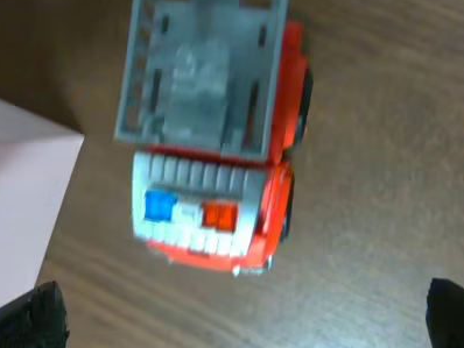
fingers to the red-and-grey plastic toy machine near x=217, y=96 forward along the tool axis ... 2.1 centimetres
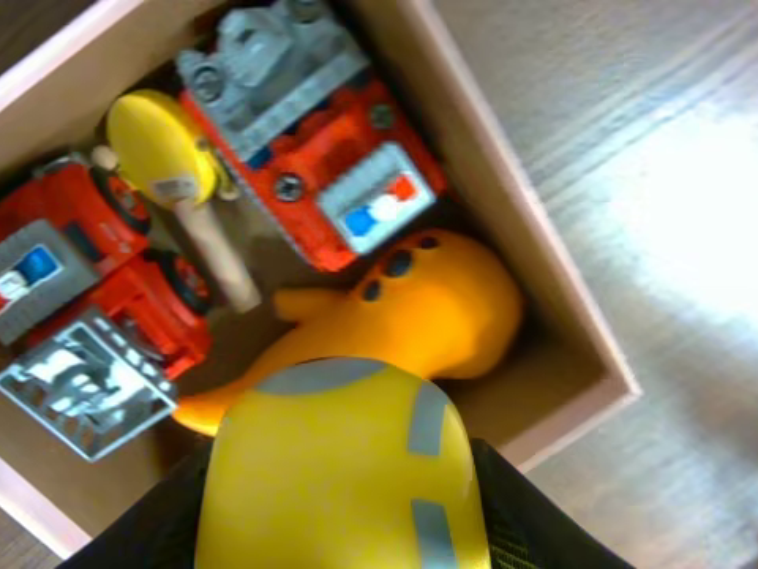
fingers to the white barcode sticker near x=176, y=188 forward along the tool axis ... 13.6 centimetres
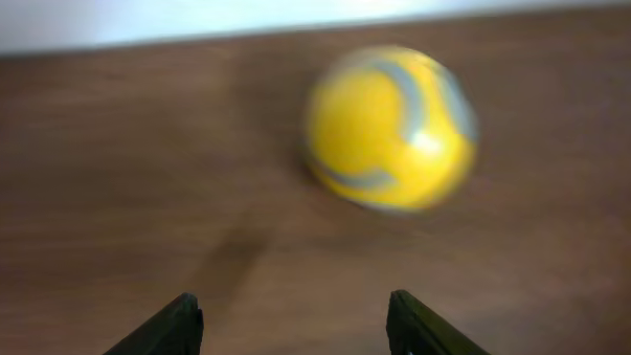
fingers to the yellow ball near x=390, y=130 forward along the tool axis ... 4.0 centimetres
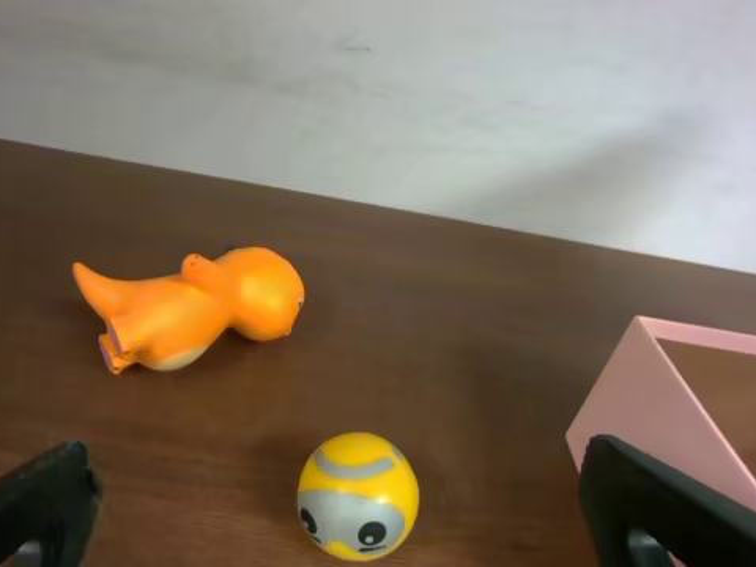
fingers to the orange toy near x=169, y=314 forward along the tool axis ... 19.6 centimetres
